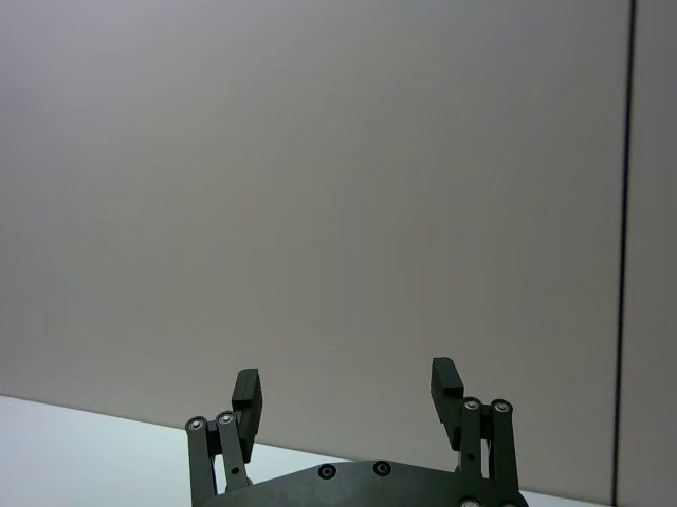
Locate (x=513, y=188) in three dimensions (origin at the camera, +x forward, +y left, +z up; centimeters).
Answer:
(36.0, -15.4, 5.7)

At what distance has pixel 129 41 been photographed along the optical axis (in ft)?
1.52

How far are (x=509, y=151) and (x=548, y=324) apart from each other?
0.521 feet

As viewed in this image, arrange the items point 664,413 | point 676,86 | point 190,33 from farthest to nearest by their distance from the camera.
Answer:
point 190,33, point 664,413, point 676,86

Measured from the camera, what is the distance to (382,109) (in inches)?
15.21

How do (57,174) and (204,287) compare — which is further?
(57,174)

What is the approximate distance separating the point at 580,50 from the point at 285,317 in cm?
37.5

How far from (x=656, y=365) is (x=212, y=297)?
0.46m

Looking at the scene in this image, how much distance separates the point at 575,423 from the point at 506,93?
30.5 cm

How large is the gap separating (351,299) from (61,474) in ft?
1.33

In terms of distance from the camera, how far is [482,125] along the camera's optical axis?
358 millimetres

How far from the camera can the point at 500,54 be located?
13.42 inches

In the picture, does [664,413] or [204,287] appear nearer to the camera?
[664,413]

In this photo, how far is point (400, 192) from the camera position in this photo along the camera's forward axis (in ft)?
1.30

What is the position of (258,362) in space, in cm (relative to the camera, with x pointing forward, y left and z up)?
(50.8, 9.4, -13.3)

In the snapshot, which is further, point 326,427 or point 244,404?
point 326,427

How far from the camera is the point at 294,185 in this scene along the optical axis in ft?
1.44

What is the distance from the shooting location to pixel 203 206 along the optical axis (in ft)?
1.59

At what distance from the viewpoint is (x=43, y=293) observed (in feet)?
2.06

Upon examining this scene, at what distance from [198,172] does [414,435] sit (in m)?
0.38

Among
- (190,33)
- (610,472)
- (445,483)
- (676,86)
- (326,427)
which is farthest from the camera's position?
(326,427)

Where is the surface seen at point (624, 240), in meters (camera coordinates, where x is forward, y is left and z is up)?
(0.338, -0.236, 0.011)

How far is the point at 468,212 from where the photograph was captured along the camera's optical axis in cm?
37.8
